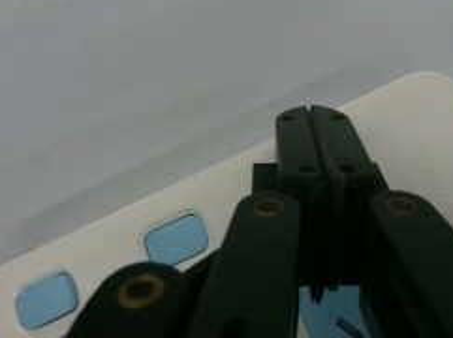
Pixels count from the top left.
Taking depth into account, the white plastic power strip at pixel x=416, y=117 and the blue switch at pixel x=177, y=241 are 76 millimeters apart.
From the image, the width of the blue switch at pixel x=177, y=241 is estimated at 11 millimeters.
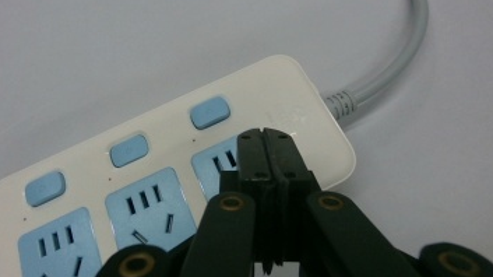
Taking depth into account, the blue switch at pixel x=45, y=188 and the power strip at pixel x=116, y=193 are 34 millimeters apart.
